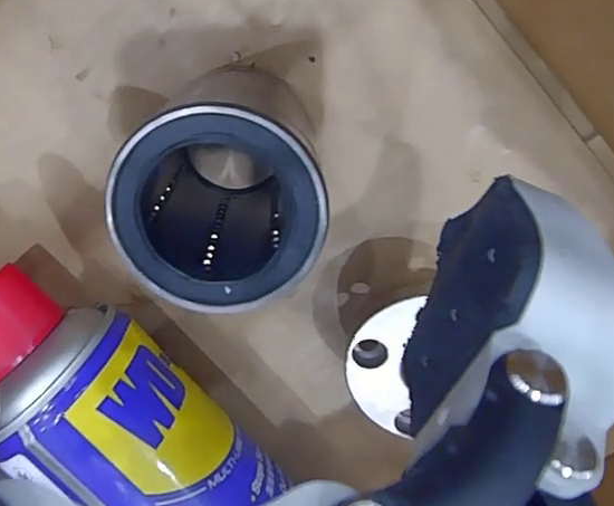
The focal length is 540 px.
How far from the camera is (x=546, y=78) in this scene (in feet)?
0.572

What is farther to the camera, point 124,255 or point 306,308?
point 306,308

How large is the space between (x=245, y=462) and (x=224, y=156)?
105 mm

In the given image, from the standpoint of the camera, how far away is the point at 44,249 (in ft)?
0.646

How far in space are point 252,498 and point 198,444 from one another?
0.090ft

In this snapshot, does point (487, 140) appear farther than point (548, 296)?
Yes

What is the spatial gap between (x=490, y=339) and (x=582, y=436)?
0.019 metres

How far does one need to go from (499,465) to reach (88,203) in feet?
0.534

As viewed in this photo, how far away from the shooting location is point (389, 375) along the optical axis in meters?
0.192

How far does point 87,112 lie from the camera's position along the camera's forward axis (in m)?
0.175

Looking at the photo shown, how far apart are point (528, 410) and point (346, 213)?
0.402 ft

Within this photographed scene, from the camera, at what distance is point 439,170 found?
0.188 meters

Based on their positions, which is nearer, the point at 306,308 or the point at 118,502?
the point at 118,502

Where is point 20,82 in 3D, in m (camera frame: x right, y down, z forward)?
(-0.102, -0.059, 0.169)

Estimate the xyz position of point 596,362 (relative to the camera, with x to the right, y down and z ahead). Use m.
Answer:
(0.040, 0.015, 0.085)

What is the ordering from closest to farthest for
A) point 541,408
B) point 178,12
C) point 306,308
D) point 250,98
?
1. point 541,408
2. point 250,98
3. point 178,12
4. point 306,308

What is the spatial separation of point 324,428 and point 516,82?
0.150 meters

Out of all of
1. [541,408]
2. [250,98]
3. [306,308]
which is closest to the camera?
[541,408]

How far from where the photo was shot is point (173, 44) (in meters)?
0.167

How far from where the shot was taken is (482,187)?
191 mm

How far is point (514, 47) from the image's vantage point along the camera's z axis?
0.559 feet

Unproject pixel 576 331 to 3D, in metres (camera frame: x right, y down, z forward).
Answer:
(0.037, 0.011, 0.084)

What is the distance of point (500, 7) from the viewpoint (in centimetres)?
16.4
